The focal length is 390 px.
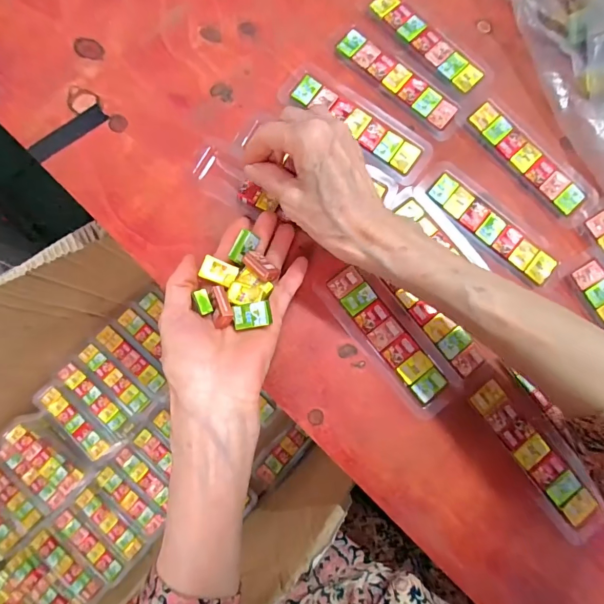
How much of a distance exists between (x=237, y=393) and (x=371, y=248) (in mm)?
119

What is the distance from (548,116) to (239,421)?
36.9 centimetres

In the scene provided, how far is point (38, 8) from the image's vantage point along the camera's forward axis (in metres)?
0.34

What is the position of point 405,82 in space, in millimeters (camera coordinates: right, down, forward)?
(91, -192, 338)

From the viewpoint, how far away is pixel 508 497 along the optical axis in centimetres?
28.8

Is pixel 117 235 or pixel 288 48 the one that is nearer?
pixel 117 235

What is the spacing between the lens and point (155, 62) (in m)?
0.34

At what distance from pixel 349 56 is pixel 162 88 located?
16.6 centimetres

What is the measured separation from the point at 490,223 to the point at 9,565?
2.524 feet

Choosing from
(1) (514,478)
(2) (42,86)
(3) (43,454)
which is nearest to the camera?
(1) (514,478)

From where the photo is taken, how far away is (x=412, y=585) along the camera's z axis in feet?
1.04

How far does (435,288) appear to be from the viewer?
0.23 metres

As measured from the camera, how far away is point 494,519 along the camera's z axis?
288 mm

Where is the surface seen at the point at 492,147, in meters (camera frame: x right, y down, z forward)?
(0.165, -0.134, 0.335)

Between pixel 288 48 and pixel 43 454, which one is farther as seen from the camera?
pixel 43 454

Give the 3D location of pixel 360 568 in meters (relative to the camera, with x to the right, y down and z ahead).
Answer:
(0.055, 0.254, 0.368)

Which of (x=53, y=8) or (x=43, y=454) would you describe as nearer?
(x=53, y=8)

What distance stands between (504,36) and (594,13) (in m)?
0.07

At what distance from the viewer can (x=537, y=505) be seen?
11.28 inches

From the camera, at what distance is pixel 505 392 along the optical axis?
0.30 metres

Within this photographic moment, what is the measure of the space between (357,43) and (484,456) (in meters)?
0.36

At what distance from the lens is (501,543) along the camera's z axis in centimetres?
28.5

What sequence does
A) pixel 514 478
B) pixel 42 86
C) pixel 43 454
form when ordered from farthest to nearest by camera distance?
pixel 43 454
pixel 42 86
pixel 514 478
